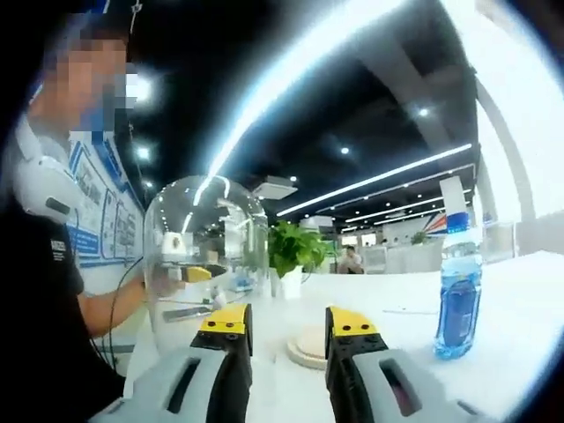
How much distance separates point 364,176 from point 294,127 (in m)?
2.201

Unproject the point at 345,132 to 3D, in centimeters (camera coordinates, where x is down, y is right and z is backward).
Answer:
(-140.0, 92.8, -276.7)

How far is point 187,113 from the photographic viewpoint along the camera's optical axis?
2110 millimetres

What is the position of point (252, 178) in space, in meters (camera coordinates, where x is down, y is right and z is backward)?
(-0.894, -0.858, -4.182)

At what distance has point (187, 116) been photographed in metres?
2.181

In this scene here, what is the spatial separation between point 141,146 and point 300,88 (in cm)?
299.7

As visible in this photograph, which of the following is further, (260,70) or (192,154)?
(192,154)

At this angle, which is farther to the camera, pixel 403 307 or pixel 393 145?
pixel 393 145

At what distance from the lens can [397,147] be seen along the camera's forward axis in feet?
9.711

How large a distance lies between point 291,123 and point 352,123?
3.186ft

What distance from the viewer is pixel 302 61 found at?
1532mm

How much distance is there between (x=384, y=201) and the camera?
506.7cm

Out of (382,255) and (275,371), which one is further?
(382,255)

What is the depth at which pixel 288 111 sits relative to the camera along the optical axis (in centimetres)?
237.4

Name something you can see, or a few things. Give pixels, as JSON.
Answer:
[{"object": "clear dome cover", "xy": [204, 256]}, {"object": "Mizone bottle", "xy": [458, 295]}]

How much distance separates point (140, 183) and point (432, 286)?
217.37 inches

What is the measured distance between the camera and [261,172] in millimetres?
3952

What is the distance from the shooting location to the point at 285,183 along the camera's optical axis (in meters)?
4.360
